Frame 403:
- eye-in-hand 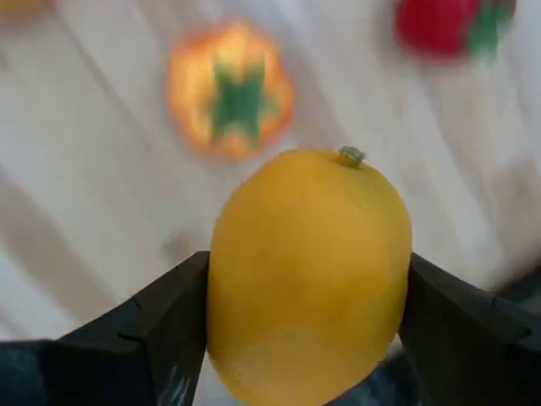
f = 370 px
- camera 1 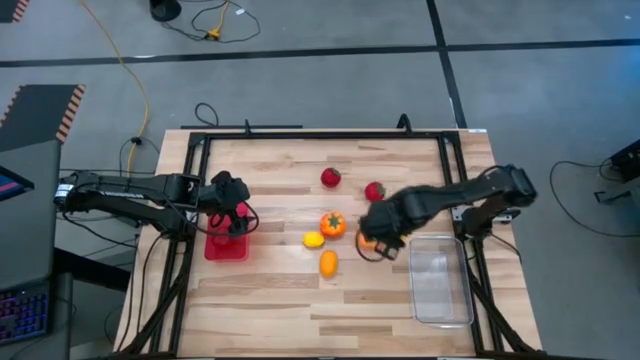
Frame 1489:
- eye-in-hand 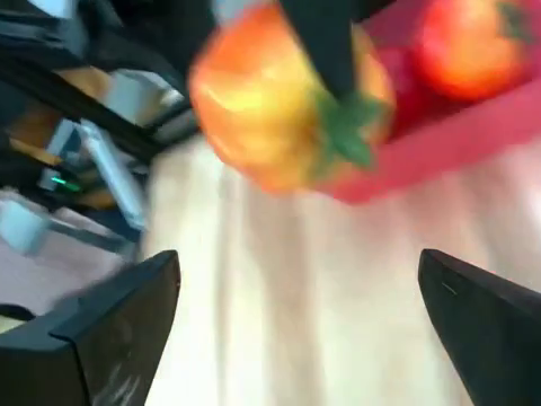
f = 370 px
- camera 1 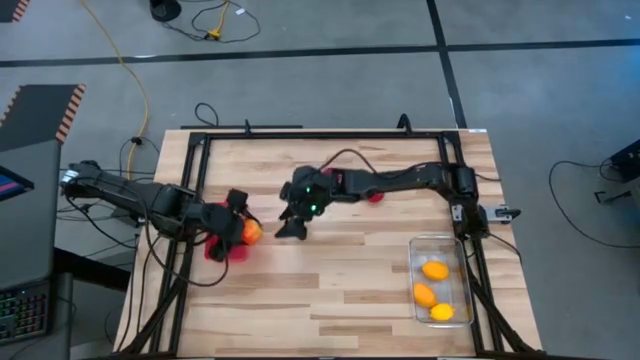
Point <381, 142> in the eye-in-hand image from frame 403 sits 11 inches from the camera.
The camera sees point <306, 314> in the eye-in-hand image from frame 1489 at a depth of 12 inches.
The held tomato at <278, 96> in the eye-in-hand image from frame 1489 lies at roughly 5 inches from the camera.
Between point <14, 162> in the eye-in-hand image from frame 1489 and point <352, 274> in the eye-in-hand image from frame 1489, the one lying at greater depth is point <14, 162> in the eye-in-hand image from frame 1489.
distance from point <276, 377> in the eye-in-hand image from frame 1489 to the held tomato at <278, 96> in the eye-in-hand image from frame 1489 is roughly 10 inches
